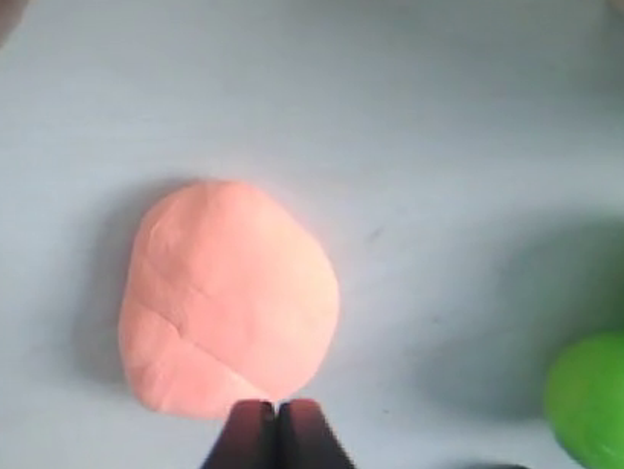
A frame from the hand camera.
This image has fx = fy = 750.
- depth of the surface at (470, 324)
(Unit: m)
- 0.178 m or so.
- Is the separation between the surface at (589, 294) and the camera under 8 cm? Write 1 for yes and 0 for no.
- 0
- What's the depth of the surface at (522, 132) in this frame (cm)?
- Roughly 16.5 cm.
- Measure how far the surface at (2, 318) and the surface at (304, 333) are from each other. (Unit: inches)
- I'd say 2.8 in.
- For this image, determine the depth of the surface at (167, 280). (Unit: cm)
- Estimated at 15.7 cm.
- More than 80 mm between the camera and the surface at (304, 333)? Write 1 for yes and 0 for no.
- 1
